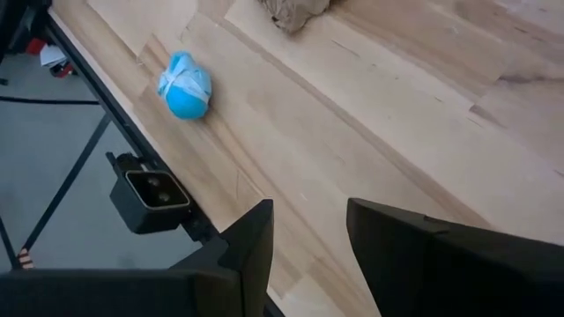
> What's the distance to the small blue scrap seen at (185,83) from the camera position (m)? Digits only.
0.232
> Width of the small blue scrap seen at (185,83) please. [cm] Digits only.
4.7
